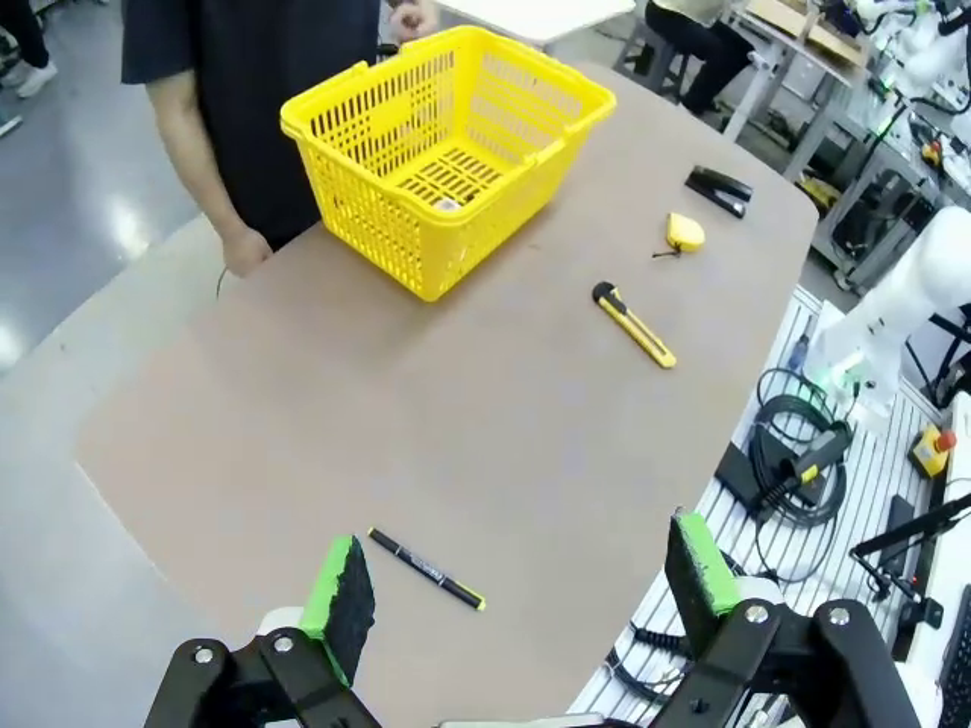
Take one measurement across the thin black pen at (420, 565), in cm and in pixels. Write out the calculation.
Actual span ≈ 13.4 cm
Edge pixels: (369, 532), (485, 607)
Apparent span = √((485 − 369)² + (607 − 532)²) = 138 px
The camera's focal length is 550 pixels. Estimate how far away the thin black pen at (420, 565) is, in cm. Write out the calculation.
Depth = focal length × actual span ÷ apparent span = 550 × 13.4 ÷ 138 = 53.4 cm
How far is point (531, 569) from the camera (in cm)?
52.5
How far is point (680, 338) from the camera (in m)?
0.701
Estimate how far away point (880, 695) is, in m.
0.061
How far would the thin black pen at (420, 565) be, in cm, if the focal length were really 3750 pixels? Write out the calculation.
Depth = focal length × actual span ÷ apparent span = 3750 × 13.4 ÷ 138 = 364.1 cm
